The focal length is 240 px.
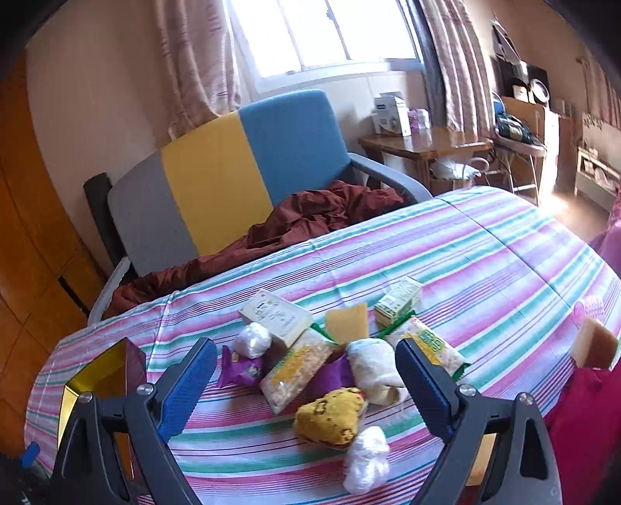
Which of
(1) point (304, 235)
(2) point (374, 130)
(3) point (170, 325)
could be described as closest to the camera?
(3) point (170, 325)

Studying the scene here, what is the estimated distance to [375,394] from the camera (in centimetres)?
19.8

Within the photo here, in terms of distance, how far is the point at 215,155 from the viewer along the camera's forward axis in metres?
0.822

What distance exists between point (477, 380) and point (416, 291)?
5.57 inches

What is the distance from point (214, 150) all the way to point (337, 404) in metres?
0.954

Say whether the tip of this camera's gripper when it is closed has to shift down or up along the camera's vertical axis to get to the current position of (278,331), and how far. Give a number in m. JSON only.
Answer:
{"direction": "down", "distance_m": 0.036}

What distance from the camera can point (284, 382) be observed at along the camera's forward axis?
0.232 meters

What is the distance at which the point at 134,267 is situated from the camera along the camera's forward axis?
37.34 inches

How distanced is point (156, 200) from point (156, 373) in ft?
2.647

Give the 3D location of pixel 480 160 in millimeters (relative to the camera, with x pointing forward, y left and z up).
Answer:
(691, -707, 446)

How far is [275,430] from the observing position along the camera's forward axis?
0.223 m

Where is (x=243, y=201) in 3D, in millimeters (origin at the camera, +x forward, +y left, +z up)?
(907, 249, 280)

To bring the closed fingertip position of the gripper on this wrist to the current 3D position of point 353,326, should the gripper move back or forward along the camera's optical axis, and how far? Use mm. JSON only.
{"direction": "forward", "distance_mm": 143}

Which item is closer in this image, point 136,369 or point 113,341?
point 136,369

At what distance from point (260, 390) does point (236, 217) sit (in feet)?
2.593

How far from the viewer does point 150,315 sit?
0.456m

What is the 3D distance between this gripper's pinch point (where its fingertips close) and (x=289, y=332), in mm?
150

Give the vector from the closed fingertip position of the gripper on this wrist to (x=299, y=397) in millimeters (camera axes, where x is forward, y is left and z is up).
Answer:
(118, 8, -109)

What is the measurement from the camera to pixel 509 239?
1.077 ft

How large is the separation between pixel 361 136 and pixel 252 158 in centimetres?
67.6

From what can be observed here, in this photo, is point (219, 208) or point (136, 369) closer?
point (136, 369)

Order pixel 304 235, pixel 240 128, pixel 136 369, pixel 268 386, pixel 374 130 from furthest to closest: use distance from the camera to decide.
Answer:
pixel 374 130 > pixel 240 128 > pixel 304 235 > pixel 136 369 > pixel 268 386

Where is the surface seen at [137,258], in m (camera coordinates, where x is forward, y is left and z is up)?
(0.932, 0.802, 0.060)

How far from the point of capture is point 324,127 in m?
0.845

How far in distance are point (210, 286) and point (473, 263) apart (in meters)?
0.499

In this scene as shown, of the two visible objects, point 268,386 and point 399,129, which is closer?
point 268,386

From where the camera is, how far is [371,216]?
62.3 centimetres
